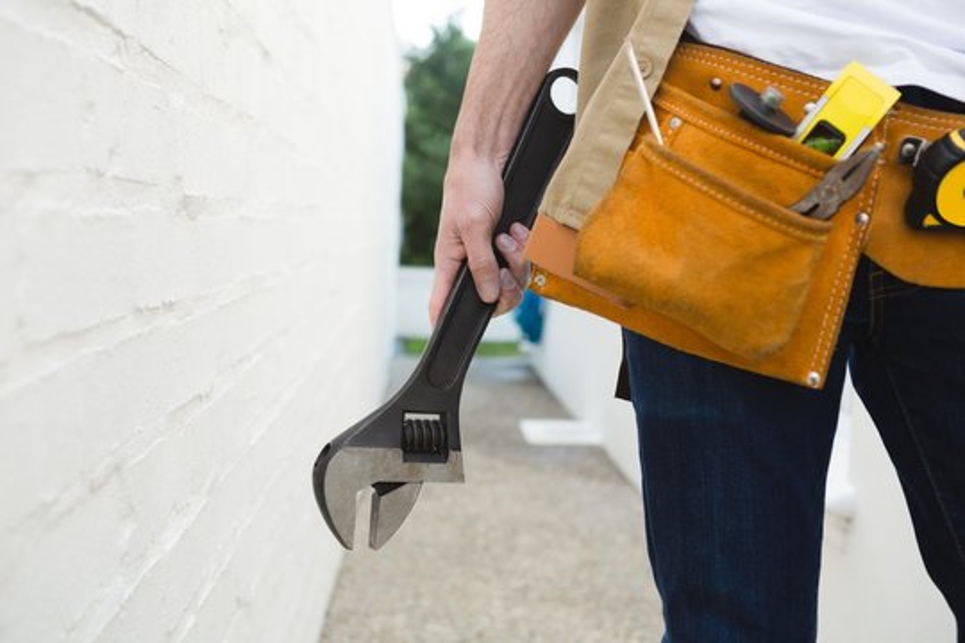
Would the leather tool pouch at x=713, y=245 go between two walls 10 cm apart?
1. No
2. Yes
Answer: 1
Edge to edge, how wide is the yellow tool at x=847, y=111?
1. 9 cm
2. 4 cm
Answer: 2
Please report the distance between the lens and the leather tool pouch at x=713, y=245.
1. 17 cm
2. 103 cm
3. 57 cm
4. 32 cm
Answer: 2
Next, the distance between the yellow tool at x=847, y=111 and the leather tool pouch at x=713, y=245.
1. 21 cm
2. 33 cm
3. 13 cm
Answer: 3
